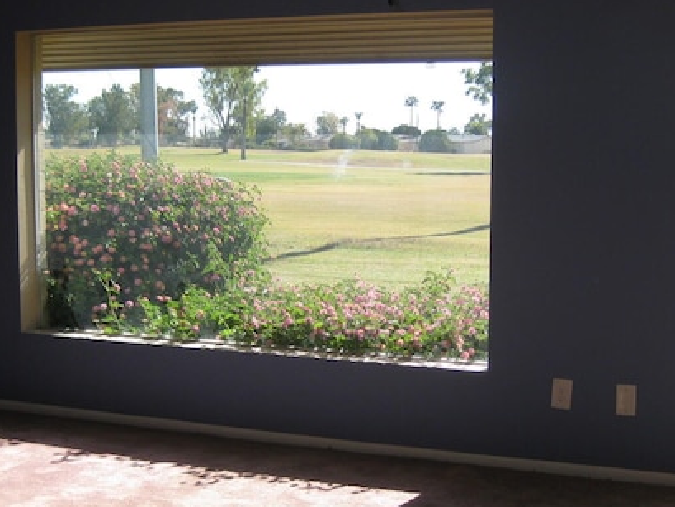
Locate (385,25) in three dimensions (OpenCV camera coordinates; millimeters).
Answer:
(220, -1039, 4907)

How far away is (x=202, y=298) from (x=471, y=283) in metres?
1.43

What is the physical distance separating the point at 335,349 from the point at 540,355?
3.41 ft

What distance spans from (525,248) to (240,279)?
154 centimetres

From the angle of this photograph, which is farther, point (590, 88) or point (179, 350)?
point (179, 350)

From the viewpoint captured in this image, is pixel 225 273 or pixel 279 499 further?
pixel 225 273

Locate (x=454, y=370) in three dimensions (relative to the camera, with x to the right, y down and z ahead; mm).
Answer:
(529, 529, 4762)

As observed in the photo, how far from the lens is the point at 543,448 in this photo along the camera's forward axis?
462 cm

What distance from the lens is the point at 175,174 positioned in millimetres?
5540

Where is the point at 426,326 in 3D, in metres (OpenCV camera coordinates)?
(0.42, 0.34, 4.99)

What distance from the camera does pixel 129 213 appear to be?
5638 millimetres

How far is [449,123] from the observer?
4.91 metres

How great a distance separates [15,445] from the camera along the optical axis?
198 inches

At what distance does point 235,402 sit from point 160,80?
5.51 feet

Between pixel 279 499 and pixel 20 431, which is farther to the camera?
pixel 20 431

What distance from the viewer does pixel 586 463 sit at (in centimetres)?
456

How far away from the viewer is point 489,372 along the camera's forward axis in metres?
4.71

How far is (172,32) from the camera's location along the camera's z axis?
211 inches

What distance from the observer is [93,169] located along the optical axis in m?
5.72

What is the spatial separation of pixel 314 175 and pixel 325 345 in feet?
2.74

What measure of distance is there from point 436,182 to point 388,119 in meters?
0.38
